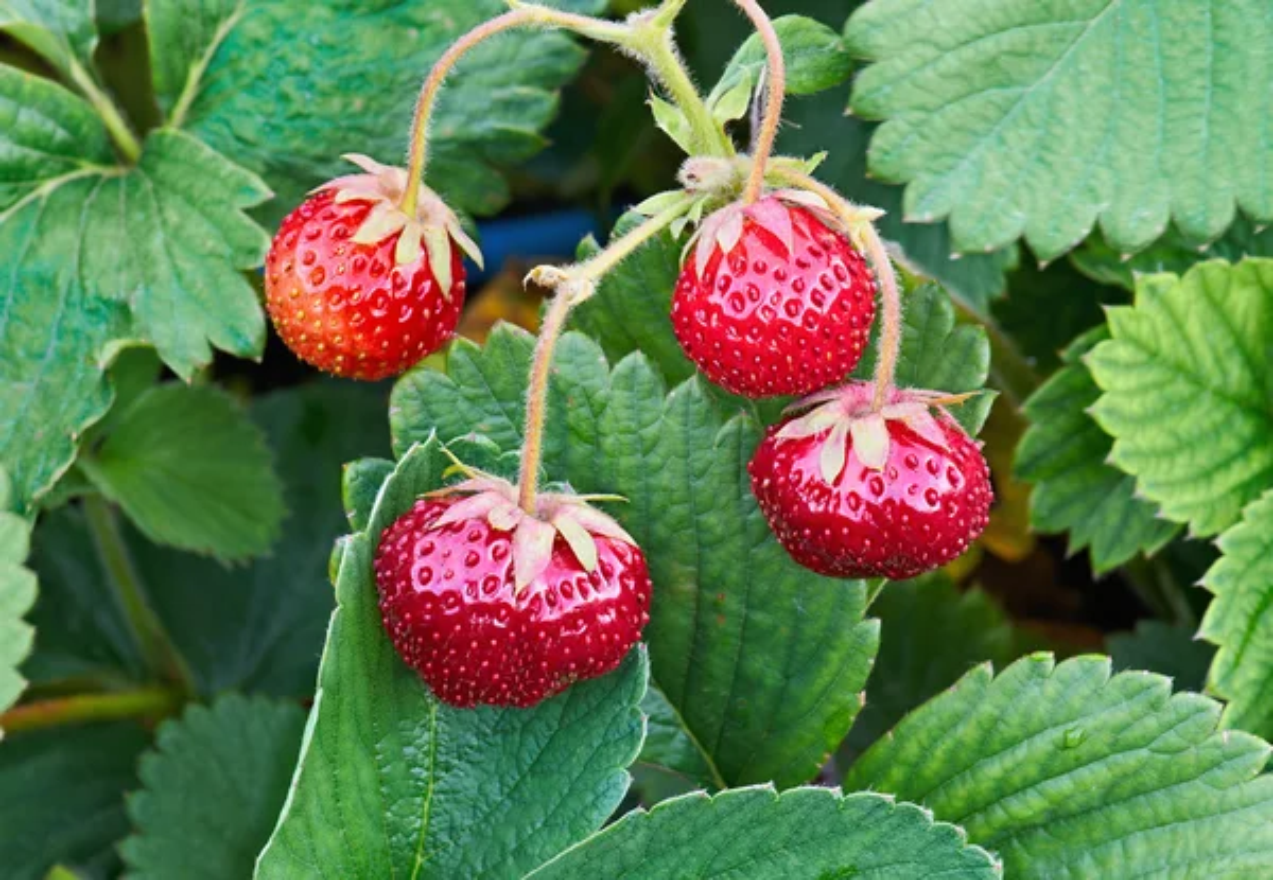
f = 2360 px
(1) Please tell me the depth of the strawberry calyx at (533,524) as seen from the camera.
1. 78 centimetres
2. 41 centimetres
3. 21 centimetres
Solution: 3
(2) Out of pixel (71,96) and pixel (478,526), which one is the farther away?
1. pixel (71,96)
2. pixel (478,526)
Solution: 1
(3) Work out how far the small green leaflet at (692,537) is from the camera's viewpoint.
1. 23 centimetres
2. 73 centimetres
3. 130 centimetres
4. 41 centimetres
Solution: 1
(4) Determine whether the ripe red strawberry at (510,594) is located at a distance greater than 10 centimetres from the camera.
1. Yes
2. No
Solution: 1
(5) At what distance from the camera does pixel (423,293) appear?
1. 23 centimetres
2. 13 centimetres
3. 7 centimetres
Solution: 1
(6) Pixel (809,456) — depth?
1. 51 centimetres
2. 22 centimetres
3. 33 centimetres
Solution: 2
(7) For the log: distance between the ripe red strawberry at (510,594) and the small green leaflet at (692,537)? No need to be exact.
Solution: 3 centimetres
